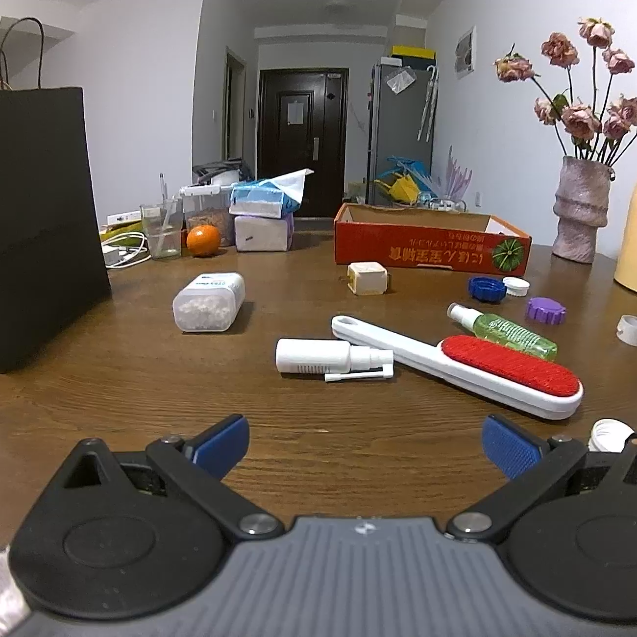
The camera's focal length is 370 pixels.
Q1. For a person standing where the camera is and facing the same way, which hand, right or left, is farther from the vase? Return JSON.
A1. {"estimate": "left"}

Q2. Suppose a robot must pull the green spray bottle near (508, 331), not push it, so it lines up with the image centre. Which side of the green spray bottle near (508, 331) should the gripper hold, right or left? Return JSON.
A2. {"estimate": "left"}

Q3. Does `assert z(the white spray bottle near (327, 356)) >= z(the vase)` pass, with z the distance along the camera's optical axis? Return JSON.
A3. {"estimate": "no"}

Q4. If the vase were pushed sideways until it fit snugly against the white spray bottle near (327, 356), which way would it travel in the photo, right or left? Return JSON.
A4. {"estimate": "left"}

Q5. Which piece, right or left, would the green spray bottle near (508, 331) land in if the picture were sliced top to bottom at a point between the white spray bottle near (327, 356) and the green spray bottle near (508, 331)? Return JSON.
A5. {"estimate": "right"}

